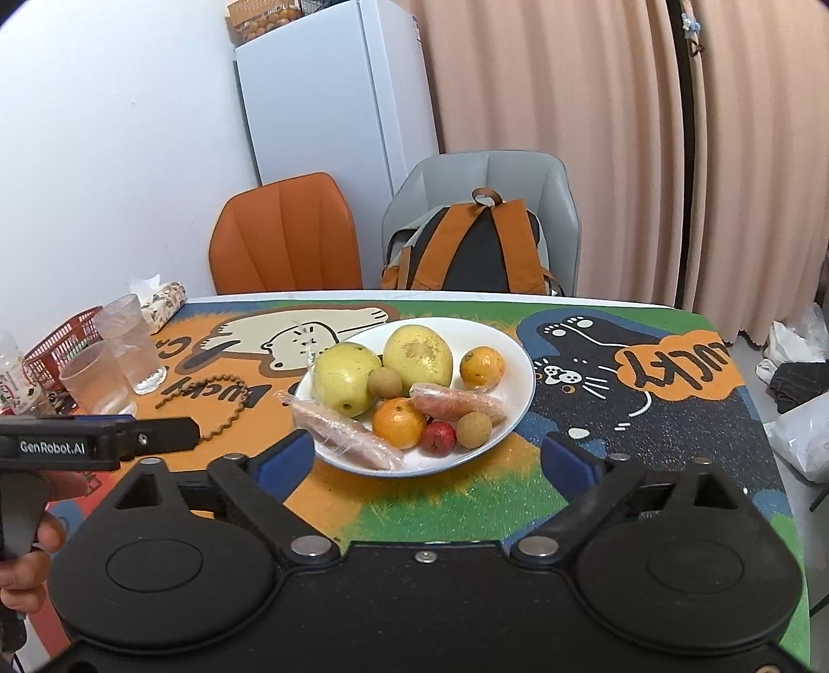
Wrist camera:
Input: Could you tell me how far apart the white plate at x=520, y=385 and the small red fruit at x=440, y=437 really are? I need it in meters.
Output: 0.079
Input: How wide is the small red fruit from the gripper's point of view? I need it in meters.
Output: 0.025
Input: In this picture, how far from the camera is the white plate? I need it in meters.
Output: 0.305
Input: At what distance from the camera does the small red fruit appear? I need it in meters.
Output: 0.279
